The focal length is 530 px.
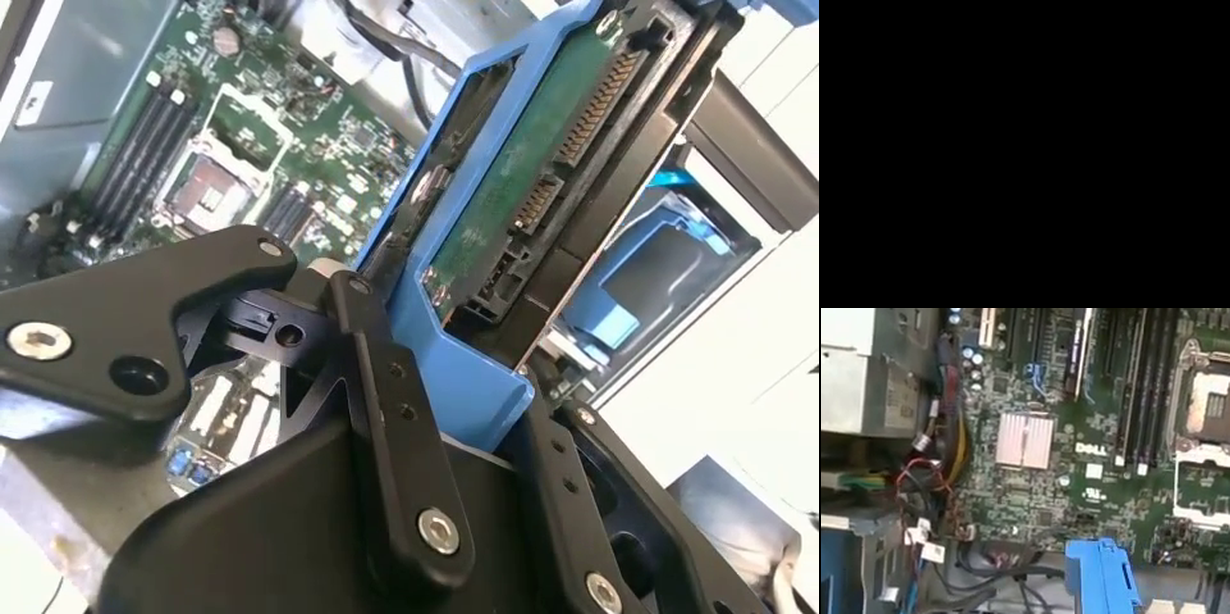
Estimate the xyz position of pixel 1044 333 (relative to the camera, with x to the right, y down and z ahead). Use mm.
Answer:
(17, -105, 455)

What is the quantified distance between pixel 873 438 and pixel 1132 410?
0.722 feet

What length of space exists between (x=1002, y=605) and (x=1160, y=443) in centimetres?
20.3

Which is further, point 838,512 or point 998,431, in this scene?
point 998,431

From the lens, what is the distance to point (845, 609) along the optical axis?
39.6 centimetres

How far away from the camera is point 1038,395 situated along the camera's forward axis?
45.7 cm

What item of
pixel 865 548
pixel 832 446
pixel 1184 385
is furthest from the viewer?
pixel 1184 385

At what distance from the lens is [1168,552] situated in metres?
0.456

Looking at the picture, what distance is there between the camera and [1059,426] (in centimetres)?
45.8

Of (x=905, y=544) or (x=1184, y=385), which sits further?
(x=1184, y=385)

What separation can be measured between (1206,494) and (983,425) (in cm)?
20.3

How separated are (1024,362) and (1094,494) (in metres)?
0.125

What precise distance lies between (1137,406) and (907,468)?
0.662 ft

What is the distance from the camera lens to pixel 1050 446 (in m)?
0.449

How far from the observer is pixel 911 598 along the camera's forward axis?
396 millimetres

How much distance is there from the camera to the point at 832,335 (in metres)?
0.313

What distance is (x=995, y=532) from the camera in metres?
0.463

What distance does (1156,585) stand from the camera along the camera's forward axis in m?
0.470

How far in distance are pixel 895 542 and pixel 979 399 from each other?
142mm

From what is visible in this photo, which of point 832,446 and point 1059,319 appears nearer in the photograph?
point 832,446

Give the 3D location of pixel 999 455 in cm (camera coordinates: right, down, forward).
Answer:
(-2.1, -0.4, 45.1)

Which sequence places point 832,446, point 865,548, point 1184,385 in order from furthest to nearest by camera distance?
point 1184,385, point 832,446, point 865,548

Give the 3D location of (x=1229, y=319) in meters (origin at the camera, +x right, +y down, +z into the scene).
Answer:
(0.169, -0.117, 0.440)
